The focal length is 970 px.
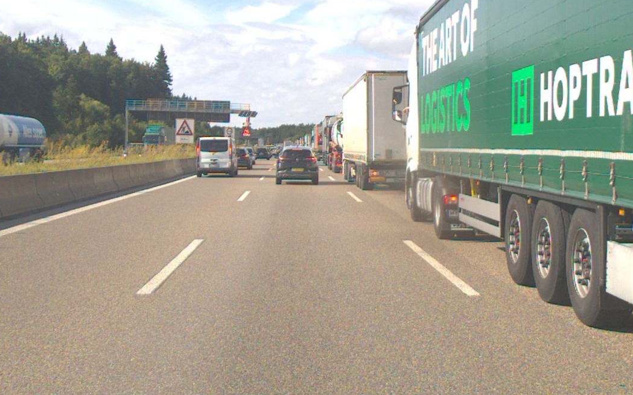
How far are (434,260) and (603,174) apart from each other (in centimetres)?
581

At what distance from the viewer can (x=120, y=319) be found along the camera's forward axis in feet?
29.0

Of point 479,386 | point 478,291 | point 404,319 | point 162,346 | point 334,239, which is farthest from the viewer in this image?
point 334,239

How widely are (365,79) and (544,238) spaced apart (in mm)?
22985

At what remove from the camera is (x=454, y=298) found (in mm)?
10021

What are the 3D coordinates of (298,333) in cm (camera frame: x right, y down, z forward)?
(-15, 109, 822)

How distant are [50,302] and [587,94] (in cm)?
553

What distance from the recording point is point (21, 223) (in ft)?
63.5

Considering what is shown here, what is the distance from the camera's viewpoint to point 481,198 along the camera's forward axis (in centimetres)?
1528

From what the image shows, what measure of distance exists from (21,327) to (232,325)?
6.00 feet

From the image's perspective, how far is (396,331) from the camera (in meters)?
8.30

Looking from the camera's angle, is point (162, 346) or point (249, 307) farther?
point (249, 307)

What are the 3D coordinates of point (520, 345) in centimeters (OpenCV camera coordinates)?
(160, 110, 763)

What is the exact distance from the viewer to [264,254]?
14333 millimetres

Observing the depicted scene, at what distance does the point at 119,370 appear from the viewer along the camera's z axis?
22.4 feet

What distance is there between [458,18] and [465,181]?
93.2 inches

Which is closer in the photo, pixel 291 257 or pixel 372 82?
pixel 291 257

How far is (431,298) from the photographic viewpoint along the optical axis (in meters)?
10.0

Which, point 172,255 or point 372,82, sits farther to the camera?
point 372,82

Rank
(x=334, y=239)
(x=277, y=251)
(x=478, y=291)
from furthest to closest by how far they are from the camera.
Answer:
1. (x=334, y=239)
2. (x=277, y=251)
3. (x=478, y=291)

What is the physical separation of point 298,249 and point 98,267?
11.0 feet

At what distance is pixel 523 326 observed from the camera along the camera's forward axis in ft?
28.0

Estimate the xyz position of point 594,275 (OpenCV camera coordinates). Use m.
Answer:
(2.45, 0.66, 8.58)
